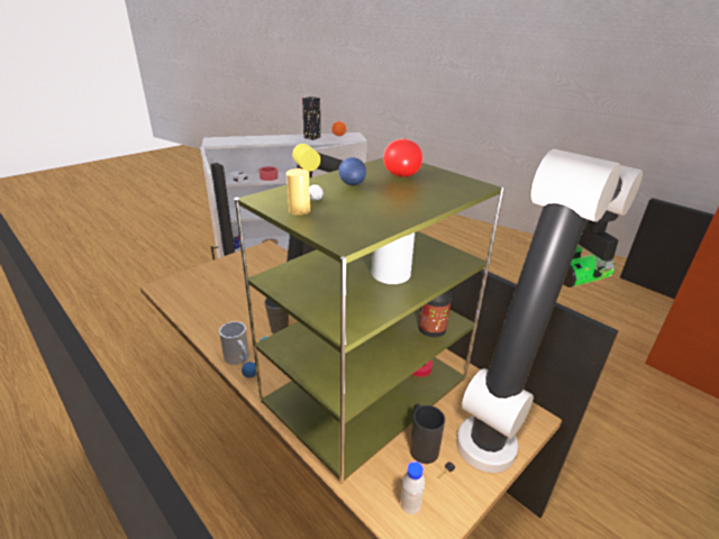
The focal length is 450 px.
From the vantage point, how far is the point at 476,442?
3.301ft

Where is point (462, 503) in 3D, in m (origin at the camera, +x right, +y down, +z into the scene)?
(0.212, 0.482, 0.930)

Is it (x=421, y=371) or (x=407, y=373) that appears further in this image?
(x=421, y=371)

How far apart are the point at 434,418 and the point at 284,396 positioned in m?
0.382

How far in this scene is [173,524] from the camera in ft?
1.146

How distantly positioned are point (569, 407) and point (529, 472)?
345mm

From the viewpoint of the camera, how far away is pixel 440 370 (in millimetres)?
1247

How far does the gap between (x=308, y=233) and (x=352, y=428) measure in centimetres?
54.9

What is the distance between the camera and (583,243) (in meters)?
1.113

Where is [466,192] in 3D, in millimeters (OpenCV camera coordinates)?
(218, -157, 920)

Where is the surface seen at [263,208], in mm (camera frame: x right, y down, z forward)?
(-176, -112, 827)

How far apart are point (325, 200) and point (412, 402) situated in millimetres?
581

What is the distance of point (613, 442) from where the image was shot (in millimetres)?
1807

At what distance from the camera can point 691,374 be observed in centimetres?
206.7

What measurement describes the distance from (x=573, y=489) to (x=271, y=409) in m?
1.203

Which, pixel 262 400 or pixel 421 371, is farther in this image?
pixel 421 371

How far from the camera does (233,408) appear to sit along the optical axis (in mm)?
1910

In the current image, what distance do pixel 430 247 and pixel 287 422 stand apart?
544 mm

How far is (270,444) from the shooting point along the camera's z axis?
176.2 cm

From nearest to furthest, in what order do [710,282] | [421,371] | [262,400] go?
[262,400] < [421,371] < [710,282]

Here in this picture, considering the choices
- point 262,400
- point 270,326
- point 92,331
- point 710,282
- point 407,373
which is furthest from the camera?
point 92,331

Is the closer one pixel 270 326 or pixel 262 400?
pixel 262 400

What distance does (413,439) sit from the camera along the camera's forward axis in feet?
3.254
